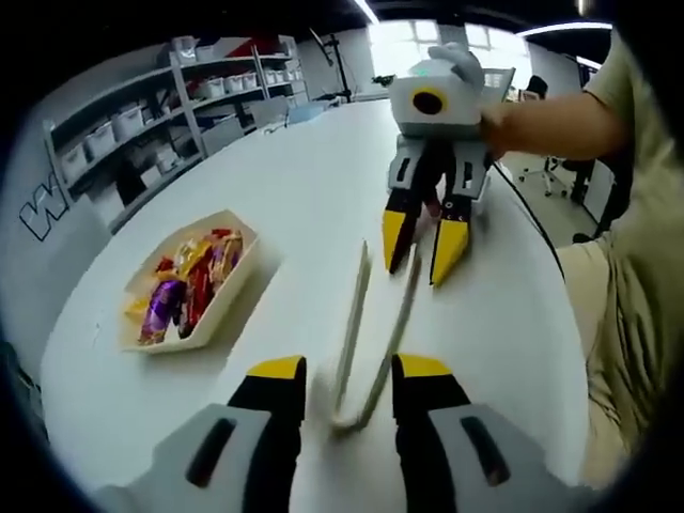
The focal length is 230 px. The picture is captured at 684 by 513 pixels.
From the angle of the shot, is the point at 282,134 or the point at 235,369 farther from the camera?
the point at 282,134

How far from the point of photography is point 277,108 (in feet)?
6.955

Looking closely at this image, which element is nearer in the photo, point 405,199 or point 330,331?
point 330,331

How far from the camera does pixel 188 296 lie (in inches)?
6.31

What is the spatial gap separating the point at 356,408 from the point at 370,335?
0.051 m

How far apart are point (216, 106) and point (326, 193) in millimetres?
3180

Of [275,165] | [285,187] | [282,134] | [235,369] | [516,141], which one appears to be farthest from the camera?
[282,134]

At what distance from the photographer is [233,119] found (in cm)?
188.3

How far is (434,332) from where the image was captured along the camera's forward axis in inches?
5.35

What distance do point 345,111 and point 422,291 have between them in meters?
1.199

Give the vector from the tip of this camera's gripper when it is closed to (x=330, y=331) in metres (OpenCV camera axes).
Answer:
(-0.008, 0.001, 0.027)

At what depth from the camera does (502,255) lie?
0.553 feet

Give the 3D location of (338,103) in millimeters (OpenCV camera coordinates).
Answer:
(-57, -1060, 1290)

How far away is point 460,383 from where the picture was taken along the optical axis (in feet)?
0.352

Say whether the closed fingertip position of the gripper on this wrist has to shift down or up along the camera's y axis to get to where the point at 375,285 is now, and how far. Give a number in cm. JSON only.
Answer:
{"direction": "up", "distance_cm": 2.8}

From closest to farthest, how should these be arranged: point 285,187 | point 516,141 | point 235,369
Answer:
point 235,369, point 516,141, point 285,187

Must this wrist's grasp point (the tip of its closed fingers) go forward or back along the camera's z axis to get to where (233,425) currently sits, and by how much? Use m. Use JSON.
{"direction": "back", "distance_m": 0.076}

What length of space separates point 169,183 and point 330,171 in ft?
7.791

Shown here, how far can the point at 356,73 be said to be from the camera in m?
3.832

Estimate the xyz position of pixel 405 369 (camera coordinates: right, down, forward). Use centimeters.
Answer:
(2.8, 5.3, 9.6)

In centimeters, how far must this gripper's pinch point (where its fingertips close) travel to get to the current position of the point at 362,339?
2.3

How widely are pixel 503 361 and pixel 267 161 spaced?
0.589m

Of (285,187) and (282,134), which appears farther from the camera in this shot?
(282,134)

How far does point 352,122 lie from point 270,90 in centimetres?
336.0

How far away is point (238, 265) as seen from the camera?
0.553 ft

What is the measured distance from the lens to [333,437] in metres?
0.097

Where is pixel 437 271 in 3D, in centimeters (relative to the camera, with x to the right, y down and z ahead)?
(6.5, 1.0, 15.2)
